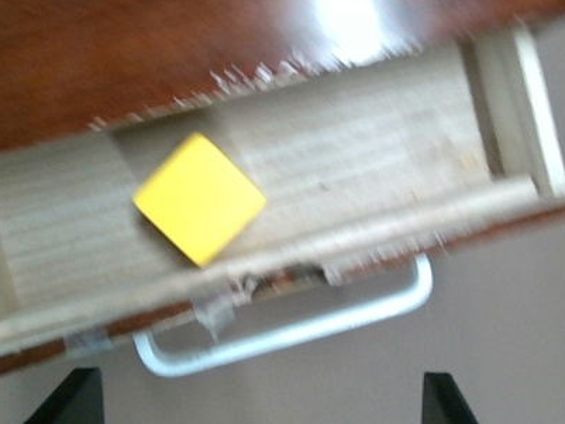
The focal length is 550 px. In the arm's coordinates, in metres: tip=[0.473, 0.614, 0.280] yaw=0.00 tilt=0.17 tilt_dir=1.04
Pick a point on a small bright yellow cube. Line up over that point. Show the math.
Small bright yellow cube: pixel (197, 197)
Going straight down, the gripper lands at: (257, 270)
Offset right in the picture ≈ -0.031 m
Offset up in the picture ≈ 0.058 m
Picture right, in the arm's axes = (cos(yaw), sin(yaw)) = (cos(0.00), sin(0.00)) = (1.000, 0.000)
Picture up, in the arm's axes = (-sin(yaw), cos(yaw)) = (0.000, 1.000)
Move = offset right · picture right + offset up · picture up = -0.031 · (1.000, 0.000) + 0.058 · (0.000, 1.000) = (-0.031, 0.058) m
Goal = tip + move = (0.473, 0.614) + (-0.031, 0.058) = (0.442, 0.672) m
Distance to move = √((-0.031)² + 0.058²) = 0.066 m
Lined up to begin with (within 0.02 m)? 0.066 ≥ 0.02, so no
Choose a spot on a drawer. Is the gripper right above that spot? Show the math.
Drawer: pixel (386, 162)
Going straight down, the gripper lands at: (257, 270)
Offset right in the picture ≈ 0.078 m
Offset up in the picture ≈ 0.079 m
Picture right, in the arm's axes = (cos(yaw), sin(yaw)) = (cos(0.00), sin(0.00)) = (1.000, 0.000)
Picture up, in the arm's axes = (-sin(yaw), cos(yaw)) = (0.000, 1.000)
Move = offset right · picture right + offset up · picture up = 0.078 · (1.000, 0.000) + 0.079 · (0.000, 1.000) = (0.078, 0.079) m
Goal = tip + move = (0.473, 0.614) + (0.078, 0.079) = (0.551, 0.693) m
Distance to move = √(0.078² + 0.079²) = 0.111 m
Lined up (within 0.02 m)? 0.111 ≥ 0.02, so no
